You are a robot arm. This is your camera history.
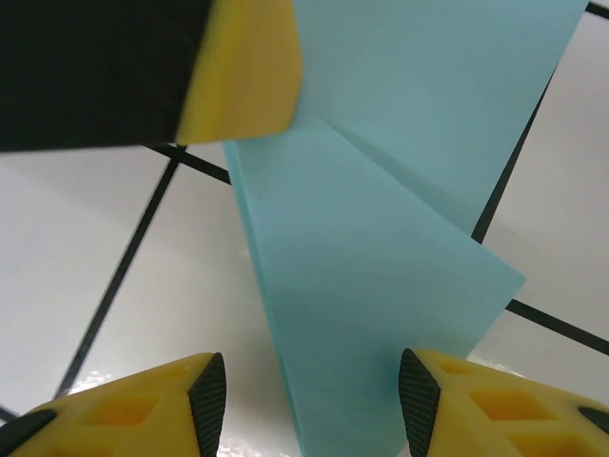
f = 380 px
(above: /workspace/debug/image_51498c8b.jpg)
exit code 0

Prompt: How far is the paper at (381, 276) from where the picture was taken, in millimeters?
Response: 115 millimetres

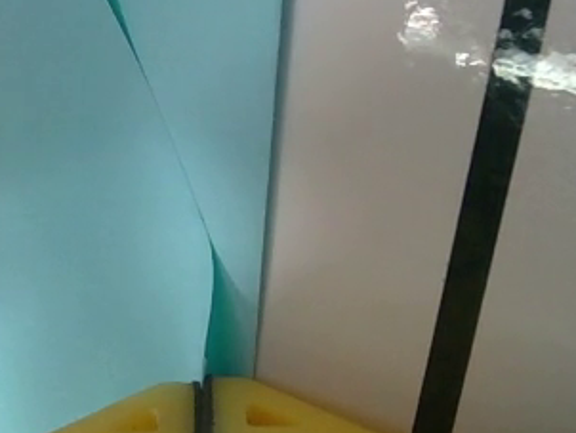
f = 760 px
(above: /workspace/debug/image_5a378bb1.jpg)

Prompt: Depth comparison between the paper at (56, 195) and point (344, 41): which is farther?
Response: the paper at (56, 195)

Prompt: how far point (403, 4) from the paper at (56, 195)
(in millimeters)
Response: 59 millimetres

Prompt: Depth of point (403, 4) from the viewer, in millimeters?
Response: 73 millimetres

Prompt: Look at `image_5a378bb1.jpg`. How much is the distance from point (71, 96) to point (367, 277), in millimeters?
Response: 49 millimetres

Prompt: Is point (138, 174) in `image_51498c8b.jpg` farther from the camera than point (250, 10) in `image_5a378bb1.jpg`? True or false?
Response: true

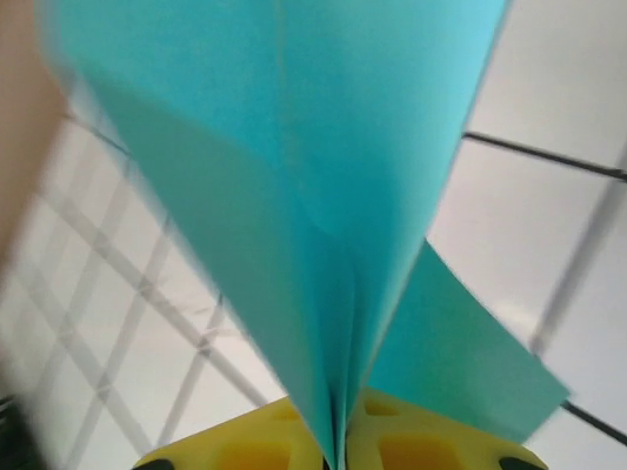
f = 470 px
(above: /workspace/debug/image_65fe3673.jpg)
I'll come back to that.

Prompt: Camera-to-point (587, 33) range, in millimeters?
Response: 219 millimetres

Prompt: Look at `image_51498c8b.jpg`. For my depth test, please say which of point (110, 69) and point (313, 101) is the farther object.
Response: point (313, 101)

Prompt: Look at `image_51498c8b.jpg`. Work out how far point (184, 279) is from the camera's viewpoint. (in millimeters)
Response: 121 millimetres

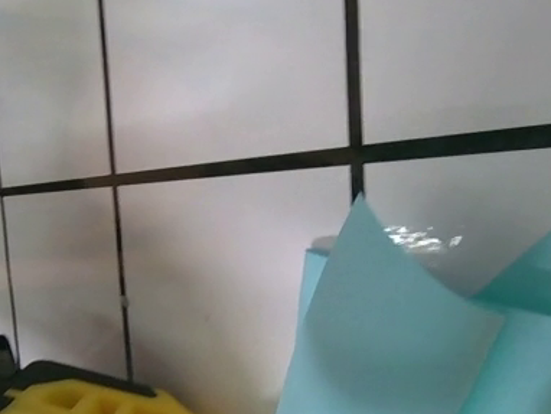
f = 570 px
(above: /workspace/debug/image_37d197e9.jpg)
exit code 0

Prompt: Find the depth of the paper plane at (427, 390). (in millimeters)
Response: 108 millimetres

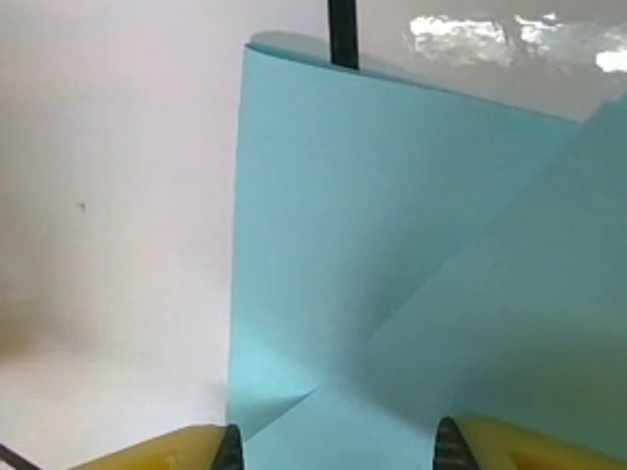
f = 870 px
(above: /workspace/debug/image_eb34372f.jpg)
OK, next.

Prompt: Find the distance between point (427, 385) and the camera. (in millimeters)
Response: 96 millimetres

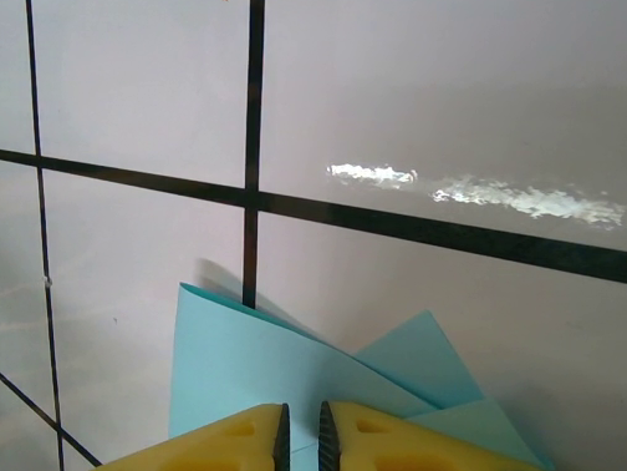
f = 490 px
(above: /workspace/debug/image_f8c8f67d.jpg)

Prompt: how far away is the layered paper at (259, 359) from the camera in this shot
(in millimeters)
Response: 103 millimetres

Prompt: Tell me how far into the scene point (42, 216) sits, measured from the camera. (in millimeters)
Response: 162 millimetres

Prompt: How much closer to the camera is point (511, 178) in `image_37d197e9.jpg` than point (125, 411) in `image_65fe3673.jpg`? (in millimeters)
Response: 286 millimetres

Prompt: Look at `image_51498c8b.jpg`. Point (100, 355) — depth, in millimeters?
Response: 121 millimetres

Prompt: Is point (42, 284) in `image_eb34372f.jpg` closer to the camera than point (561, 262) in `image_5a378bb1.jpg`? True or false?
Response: false

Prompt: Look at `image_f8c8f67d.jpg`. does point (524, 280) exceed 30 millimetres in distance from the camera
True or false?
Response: true

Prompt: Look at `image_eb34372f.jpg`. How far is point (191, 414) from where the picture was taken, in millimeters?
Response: 130 millimetres

